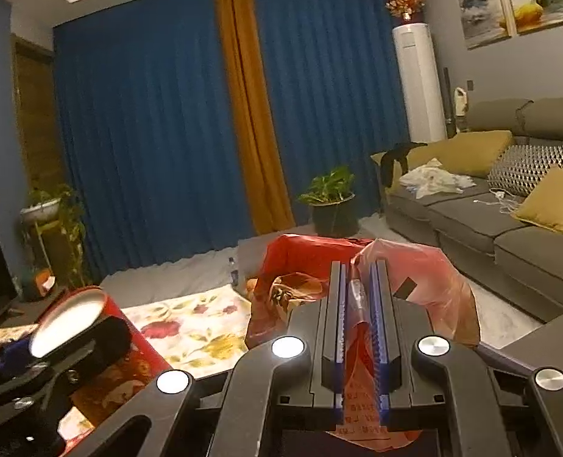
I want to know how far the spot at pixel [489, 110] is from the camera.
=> about 2.29 m
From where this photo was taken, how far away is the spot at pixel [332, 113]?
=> about 3.09 m
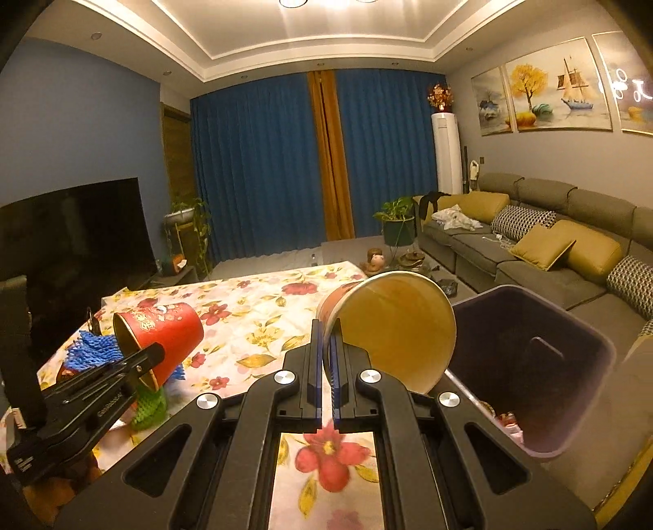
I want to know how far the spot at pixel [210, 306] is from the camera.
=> about 0.48 m
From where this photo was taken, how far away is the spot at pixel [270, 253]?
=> about 3.19 m
